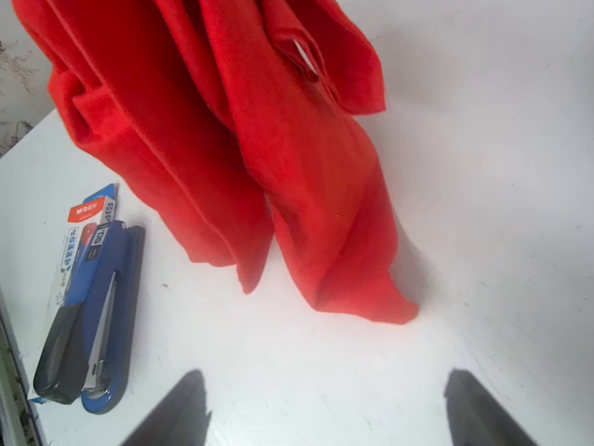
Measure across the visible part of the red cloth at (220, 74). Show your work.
True size ~ 13.5 cm
Edge pixels: (72, 138), (348, 19)
Size in the image = sqrt((348 - 72)**2 + (138 - 19)**2) = 301 px
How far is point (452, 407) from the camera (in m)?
0.091
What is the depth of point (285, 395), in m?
0.268
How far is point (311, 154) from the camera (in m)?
0.167
